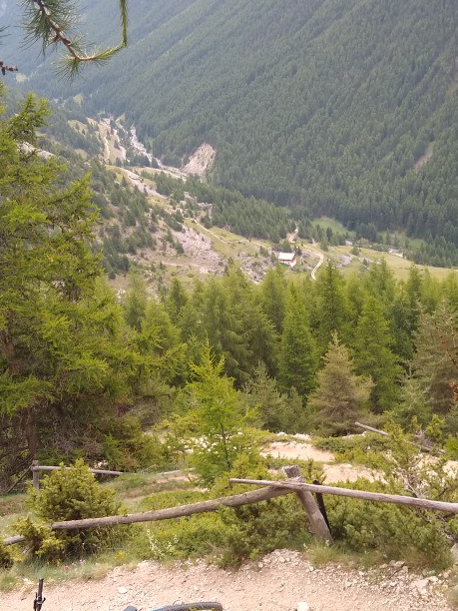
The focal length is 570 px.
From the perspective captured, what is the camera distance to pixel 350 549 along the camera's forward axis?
7399 mm

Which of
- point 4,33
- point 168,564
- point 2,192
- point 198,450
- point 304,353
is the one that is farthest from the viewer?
point 304,353

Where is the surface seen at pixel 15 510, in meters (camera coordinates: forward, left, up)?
(12.85, 4.95, -4.78)

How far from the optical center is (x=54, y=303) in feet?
45.8

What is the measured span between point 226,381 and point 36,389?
197 inches

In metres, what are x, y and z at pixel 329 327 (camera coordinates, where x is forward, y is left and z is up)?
(41.00, -7.30, -1.73)

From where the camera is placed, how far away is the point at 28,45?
3.34 metres

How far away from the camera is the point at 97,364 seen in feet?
44.2

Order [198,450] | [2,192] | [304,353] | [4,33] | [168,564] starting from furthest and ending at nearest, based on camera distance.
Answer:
[304,353] → [2,192] → [198,450] → [168,564] → [4,33]

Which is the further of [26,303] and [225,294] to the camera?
[225,294]

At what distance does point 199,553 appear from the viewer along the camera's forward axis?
8300 millimetres

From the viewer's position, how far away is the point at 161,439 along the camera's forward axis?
1956 centimetres

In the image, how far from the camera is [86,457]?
48.6ft

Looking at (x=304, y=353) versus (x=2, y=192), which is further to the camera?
(x=304, y=353)

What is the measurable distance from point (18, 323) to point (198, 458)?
19.4ft

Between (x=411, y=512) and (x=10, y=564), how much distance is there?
6.29 m

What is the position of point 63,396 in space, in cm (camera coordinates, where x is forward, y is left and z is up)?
(1485, 437, -245)

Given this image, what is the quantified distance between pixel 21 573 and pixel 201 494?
379 cm

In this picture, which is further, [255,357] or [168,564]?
[255,357]

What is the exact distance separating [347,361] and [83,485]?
21.5 metres

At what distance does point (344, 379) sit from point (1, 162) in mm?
19628

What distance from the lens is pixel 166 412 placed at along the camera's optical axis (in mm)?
17319

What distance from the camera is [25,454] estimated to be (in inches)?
588
